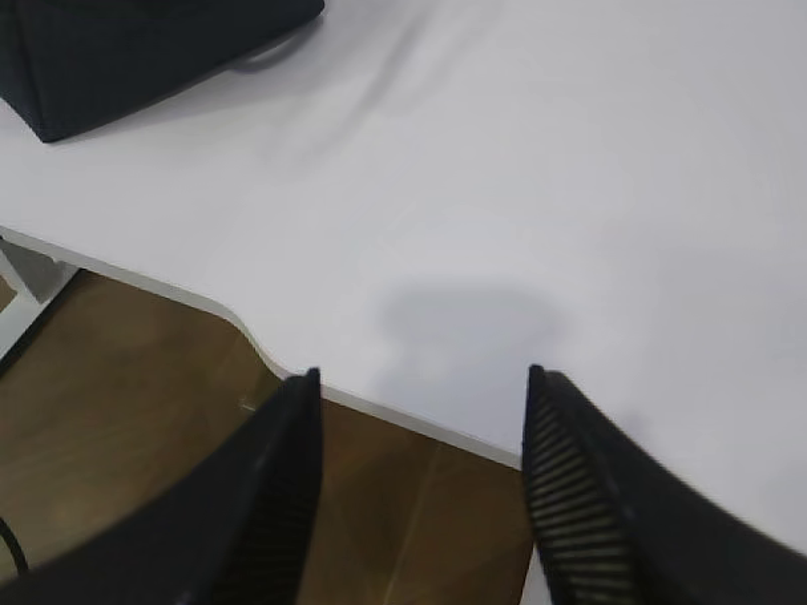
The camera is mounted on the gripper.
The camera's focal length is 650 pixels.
Query: how much to move the arm left or right and up or down so it lines up with the bag at (133, 37)
Result: Left 0.171 meters / up 0.041 meters.
Query: Estimate how much forward motion is left before the fingertips draw even with the bag at (133, 37).
Result: ~0.334 meters.
